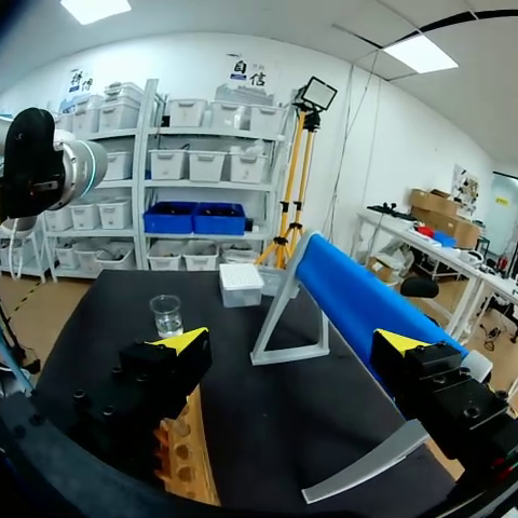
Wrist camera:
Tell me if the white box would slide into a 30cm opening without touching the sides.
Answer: yes
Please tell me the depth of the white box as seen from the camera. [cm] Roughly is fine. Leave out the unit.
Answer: 57
